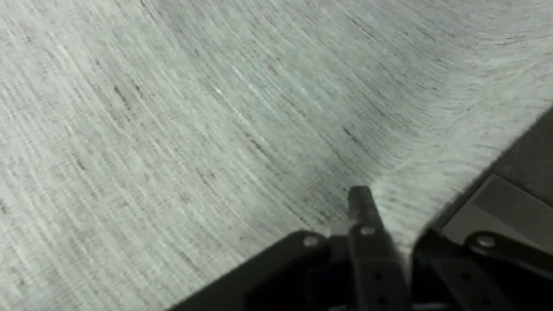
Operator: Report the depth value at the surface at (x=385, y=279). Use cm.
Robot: Its depth is about 9.5 centimeters.
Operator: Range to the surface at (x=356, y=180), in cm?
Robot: 20.4 centimeters or so.
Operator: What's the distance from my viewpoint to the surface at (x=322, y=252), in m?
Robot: Depth: 0.116 meters.
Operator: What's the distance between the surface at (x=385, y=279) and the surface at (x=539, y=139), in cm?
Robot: My estimate is 191.9 centimeters.
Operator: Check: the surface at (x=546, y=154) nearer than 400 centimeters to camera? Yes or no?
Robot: yes
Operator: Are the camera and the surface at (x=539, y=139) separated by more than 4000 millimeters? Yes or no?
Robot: no
